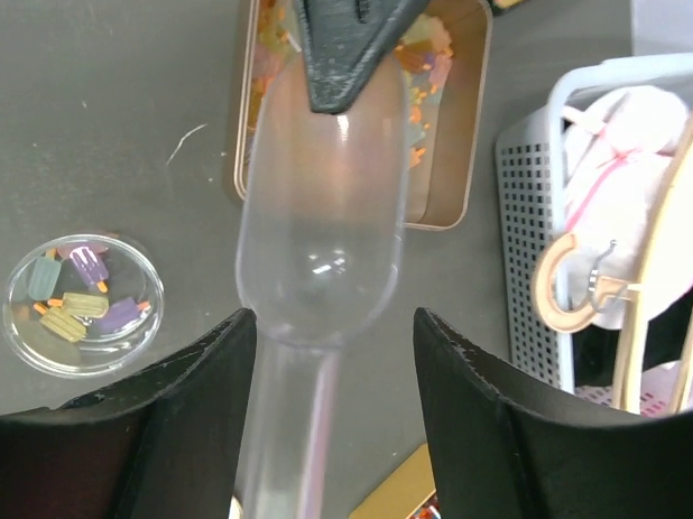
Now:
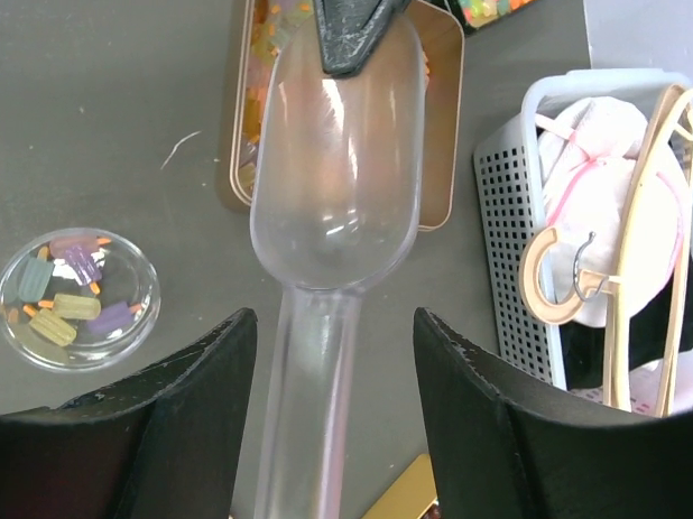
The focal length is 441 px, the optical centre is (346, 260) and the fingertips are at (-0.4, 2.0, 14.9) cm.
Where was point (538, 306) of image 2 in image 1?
[549, 314]
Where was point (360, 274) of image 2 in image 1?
[343, 325]
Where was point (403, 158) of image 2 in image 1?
[389, 198]
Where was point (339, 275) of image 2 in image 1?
[322, 321]
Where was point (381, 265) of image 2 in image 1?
[363, 315]
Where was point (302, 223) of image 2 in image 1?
[288, 264]
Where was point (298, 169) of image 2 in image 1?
[285, 207]
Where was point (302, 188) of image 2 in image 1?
[288, 228]
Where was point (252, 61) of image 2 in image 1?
[259, 51]
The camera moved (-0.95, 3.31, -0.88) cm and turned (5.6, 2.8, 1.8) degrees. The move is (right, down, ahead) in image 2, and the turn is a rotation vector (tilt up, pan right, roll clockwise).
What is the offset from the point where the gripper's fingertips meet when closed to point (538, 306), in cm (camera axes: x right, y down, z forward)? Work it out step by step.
Match in image 1: (549, 314)
Lens distortion: small
Without the rotation = (549, 314) rotated by (-5.6, -2.8, -1.8) degrees = (529, 351)
Disparity in y = 351 - 306 = 45 px
Pixels from centre = 351 - 260 = 91 px
Depth = (focal length * move down - pixels from centre * move ahead) / disparity = (441 * 3.31 - 91 * (-0.88)) / 45 = (1459.71 - (-80.08)) / 45 = 1539.79 / 45 = 34.2 cm
Right of the camera = (x - centre x) * depth / focal length = (538 - 346) * 34.2 / 441 = 14.9 cm
Down from the camera = (y - centre y) * depth / focal length = (306 - 260) * 34.2 / 441 = 3.6 cm
Offset = (right, down, depth) - fingertips = (14.9, 3.6, 34.2) - (-0.4, 2.0, 14.9) = (15.3, 1.6, 19.3) cm
Between the fingers? no
